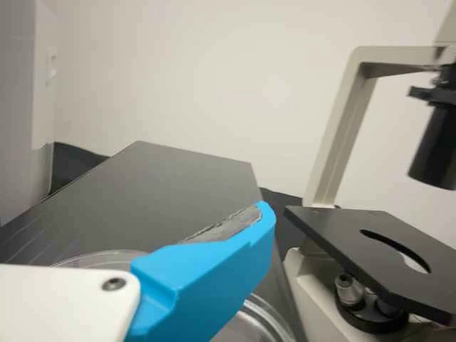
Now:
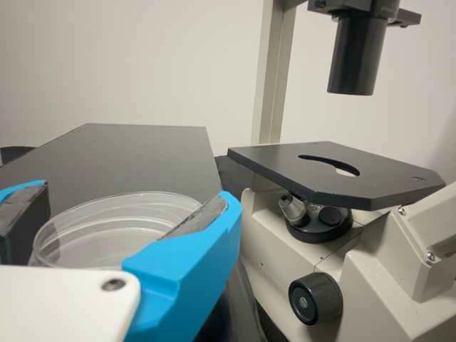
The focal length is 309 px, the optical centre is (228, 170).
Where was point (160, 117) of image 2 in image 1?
[202, 140]
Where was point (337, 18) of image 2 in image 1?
[433, 106]
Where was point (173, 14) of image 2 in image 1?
[235, 45]
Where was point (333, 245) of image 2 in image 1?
[386, 339]
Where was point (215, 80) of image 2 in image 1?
[263, 113]
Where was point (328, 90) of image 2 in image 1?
[409, 174]
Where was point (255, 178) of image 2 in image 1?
[306, 241]
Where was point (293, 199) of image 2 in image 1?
[353, 281]
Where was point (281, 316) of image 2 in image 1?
out of view
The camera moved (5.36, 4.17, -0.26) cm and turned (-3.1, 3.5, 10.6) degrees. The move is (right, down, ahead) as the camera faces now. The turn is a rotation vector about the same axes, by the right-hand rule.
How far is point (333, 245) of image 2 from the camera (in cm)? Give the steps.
In image 1: (386, 339)
Lens distortion: small
With the camera's turn undone = (386, 339) rotated by (3.1, -3.5, -10.6) degrees = (384, 285)
Disparity in x = 384 − 333 = 51 px
Pixels from centre = 384 − 228 = 156 px
Depth = (focal length × move right − pixels from centre × move ahead) / disparity = (309 × 5.36 − 156 × (-0.26)) / 51 = (1656.24 − (-40.56)) / 51 = 1696.8 / 51 = 33.3 cm
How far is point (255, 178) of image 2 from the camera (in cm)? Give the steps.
In image 1: (306, 241)
Lens distortion: small
With the camera's turn undone = (306, 241) rotated by (3.1, -3.5, -10.6) degrees = (296, 209)
Disparity in x = 296 − 255 = 41 px
Pixels from centre = 296 − 228 = 68 px
Depth = (focal length × move right − pixels from centre × move ahead) / disparity = (309 × 5.36 − 68 × (-0.26)) / 41 = (1656.24 − (-17.68)) / 41 = 1673.92 / 41 = 40.8 cm
